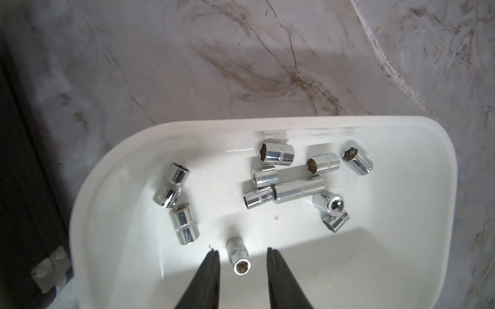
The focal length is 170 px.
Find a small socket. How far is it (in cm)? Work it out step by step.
Pixel: (239, 257)
Endpoints: (228, 259), (248, 252)
Size in pixels = sqrt((248 - 228)**2 + (259 - 252)**2) = 21 px
Actual size ~ 1.6 cm
Distance from the camera = focal length * actual size / size in pixels = 170 * 1.6 / 21 = 13.0 cm
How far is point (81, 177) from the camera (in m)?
0.121
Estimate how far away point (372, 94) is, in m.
0.177
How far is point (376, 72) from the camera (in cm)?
17.5
